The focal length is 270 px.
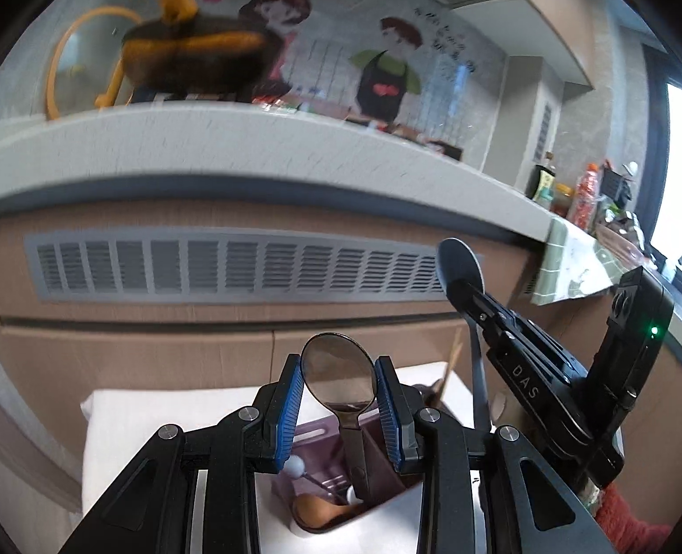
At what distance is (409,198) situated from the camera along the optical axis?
249mm

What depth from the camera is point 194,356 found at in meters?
0.281

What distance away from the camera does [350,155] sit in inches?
8.19

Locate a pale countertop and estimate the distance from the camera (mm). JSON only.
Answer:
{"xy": [249, 134], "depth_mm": 172}

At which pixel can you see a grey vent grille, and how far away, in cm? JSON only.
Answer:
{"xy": [231, 271], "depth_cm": 24.7}

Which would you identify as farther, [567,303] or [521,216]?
[567,303]

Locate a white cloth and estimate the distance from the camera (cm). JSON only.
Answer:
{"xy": [160, 417], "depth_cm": 24.8}

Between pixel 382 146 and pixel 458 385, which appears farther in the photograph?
pixel 458 385

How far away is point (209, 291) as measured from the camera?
248mm

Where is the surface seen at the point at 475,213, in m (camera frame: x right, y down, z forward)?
(0.159, -0.077, 0.289)

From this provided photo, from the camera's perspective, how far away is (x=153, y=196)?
0.185m

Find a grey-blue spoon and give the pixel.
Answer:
(460, 262)

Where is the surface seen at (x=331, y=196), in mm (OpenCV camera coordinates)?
(-9, -76, 248)

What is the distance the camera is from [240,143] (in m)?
0.173

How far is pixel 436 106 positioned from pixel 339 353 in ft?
3.229

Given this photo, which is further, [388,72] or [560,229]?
[388,72]

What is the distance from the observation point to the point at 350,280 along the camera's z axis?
0.305 metres

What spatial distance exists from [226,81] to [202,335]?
1.238ft

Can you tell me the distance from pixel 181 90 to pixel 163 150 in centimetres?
26.9

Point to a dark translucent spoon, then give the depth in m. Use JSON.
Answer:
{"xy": [339, 377], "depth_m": 0.112}

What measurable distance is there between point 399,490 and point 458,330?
1.078ft

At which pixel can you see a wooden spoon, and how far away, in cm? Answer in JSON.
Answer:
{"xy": [315, 507], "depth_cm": 14.3}

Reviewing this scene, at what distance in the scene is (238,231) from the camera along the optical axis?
231 millimetres
